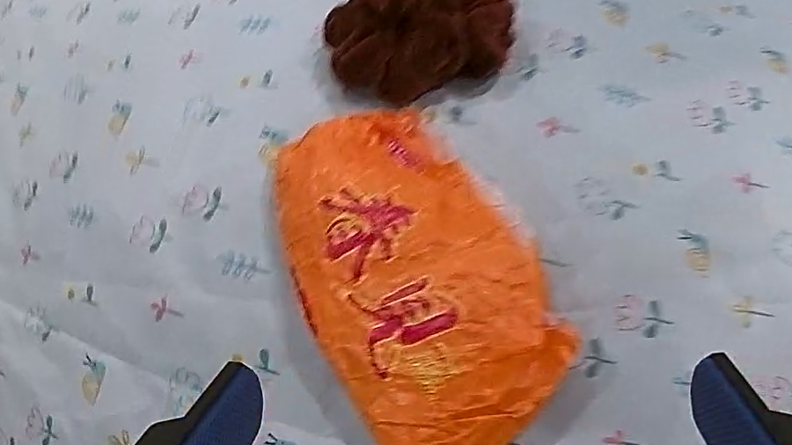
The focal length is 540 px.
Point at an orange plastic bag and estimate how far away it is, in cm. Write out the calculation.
Pixel: (423, 298)
Edges: (319, 342), (513, 228)
Apparent size = sqrt((513 - 319)**2 + (342 - 228)**2) = 225 px
True size ~ 7.9 cm
Depth = focal length * true size / apparent size = 540 * 7.9 / 225 = 19.0 cm
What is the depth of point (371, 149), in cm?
20.8
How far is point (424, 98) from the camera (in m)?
0.248
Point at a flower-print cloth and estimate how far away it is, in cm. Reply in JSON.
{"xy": [22, 250], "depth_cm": 20.9}
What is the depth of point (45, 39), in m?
0.267
